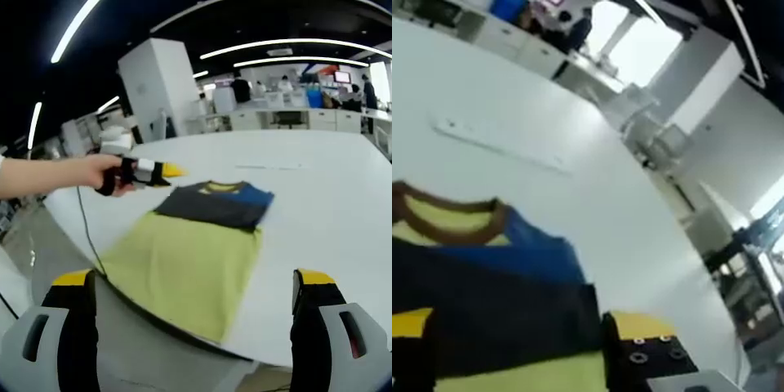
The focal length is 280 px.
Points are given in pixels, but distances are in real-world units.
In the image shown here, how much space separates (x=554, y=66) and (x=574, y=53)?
0.366 m

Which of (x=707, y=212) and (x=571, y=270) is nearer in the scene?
(x=571, y=270)

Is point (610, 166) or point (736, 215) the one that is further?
point (736, 215)

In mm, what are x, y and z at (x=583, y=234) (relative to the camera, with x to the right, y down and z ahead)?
(-6, 60, 434)

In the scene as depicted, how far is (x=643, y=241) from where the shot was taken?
1.885 feet

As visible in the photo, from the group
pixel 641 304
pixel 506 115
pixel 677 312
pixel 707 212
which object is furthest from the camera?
pixel 707 212

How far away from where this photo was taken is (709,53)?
11.937ft

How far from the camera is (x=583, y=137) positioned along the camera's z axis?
779mm

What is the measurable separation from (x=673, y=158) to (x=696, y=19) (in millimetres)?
3057

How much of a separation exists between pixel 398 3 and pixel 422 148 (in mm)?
2578

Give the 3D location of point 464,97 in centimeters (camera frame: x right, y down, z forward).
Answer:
(-23.7, -20.0, 48.7)

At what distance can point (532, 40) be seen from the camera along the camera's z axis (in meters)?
2.049

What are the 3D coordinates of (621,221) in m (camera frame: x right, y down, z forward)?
(0.069, 0.051, 0.562)

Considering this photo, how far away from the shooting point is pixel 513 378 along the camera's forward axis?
0.643ft

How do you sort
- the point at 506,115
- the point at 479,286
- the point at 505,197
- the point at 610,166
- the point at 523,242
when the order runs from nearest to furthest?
1. the point at 479,286
2. the point at 523,242
3. the point at 505,197
4. the point at 506,115
5. the point at 610,166

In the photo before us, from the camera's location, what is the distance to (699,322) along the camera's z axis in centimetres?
51.4

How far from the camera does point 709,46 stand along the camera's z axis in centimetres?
362.9

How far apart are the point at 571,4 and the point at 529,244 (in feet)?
31.650

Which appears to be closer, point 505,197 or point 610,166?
point 505,197

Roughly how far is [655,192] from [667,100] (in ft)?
12.297

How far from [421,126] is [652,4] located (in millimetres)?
6476

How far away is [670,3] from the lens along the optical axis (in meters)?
4.340

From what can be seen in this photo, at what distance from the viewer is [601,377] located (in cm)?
26.0
